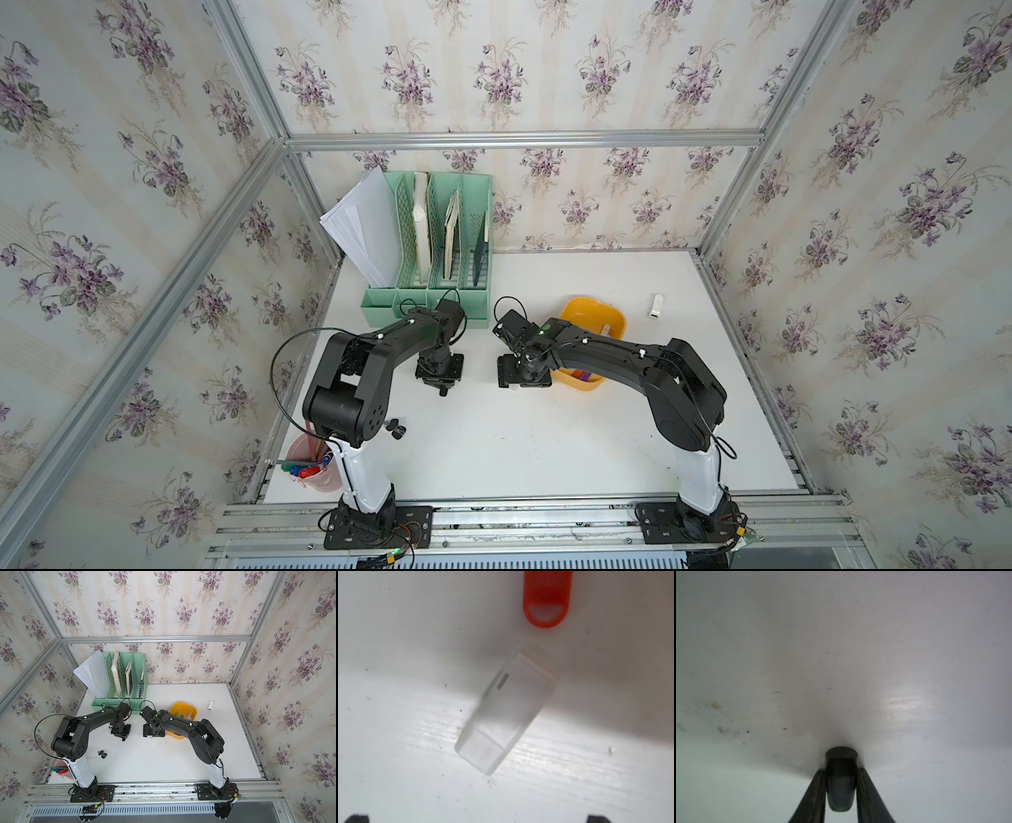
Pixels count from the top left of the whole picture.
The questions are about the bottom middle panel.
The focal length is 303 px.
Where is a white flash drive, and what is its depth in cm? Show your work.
Position in the image: (504, 715)
Endpoints: (467, 761), (547, 654)
Size in the image = sqrt((547 - 467)^2 + (761 - 654)^2) = 134 px
True size: about 5.8 cm
Depth = focal length * true size / size in the image = 303 * 5.8 / 134 = 13.1 cm
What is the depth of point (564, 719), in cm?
12.4
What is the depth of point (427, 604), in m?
0.12
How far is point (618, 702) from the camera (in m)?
0.12
